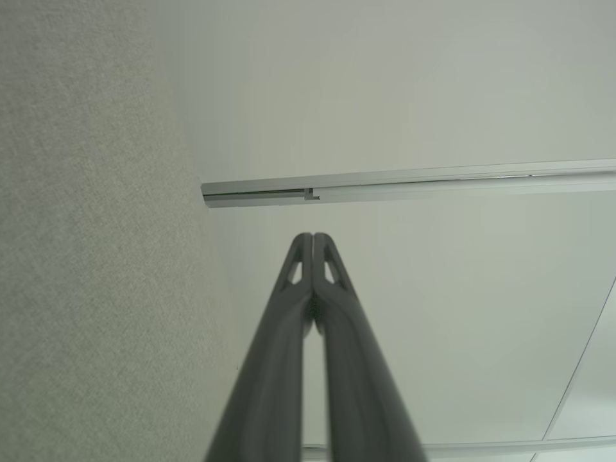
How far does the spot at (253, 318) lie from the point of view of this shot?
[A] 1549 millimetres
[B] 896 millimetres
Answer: [B]
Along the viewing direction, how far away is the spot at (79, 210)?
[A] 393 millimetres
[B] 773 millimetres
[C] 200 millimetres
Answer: [C]
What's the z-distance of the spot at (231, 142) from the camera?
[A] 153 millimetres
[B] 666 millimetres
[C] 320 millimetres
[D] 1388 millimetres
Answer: [B]
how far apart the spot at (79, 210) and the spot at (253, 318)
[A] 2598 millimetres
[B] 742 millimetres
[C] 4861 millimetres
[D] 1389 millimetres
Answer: [B]
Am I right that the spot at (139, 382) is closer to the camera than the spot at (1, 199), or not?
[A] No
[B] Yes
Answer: [A]
